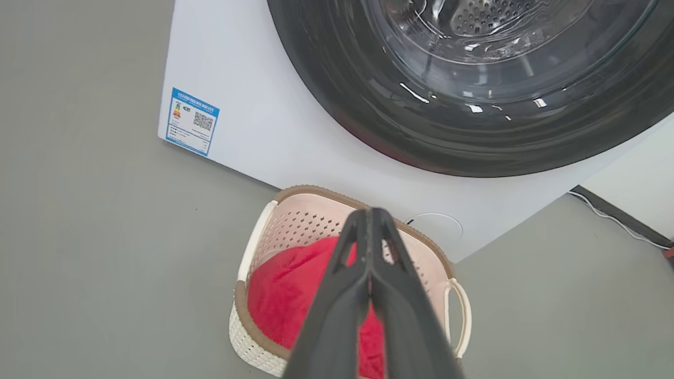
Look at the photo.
<question>please estimate depth for the basket seen at (290, 224)
Measure in centimeters. Leave out the unit.</question>
<answer>54</answer>
<question>Between the spot at pixel (300, 258) and the spot at pixel (123, 60), which is nearer the lens?</question>
<answer>spot at pixel (300, 258)</answer>
<question>Which of these two is further from the camera: the spot at pixel (278, 250), the spot at pixel (210, 47)?</question>
<answer>spot at pixel (278, 250)</answer>
<question>Please tell me the depth of the spot at pixel (223, 70) as seen from the camera. Measure in centimeters. Leave out the unit.</question>
<answer>47</answer>
<question>If I'm looking through this camera, how far away is the spot at pixel (538, 185)? Measure in centimeters. Leave out the unit.</question>
<answer>50</answer>
<question>Camera-to-spot at pixel (238, 168) range? Measure in centimeters. Leave out the unit.</question>
<answer>61</answer>
